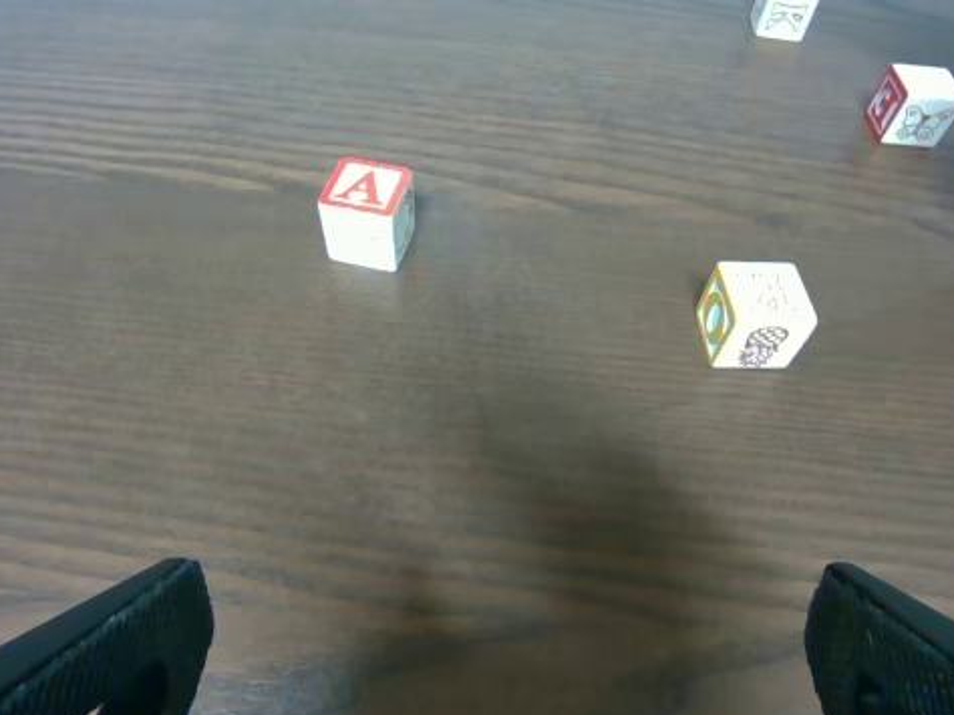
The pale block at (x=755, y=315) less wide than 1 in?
No
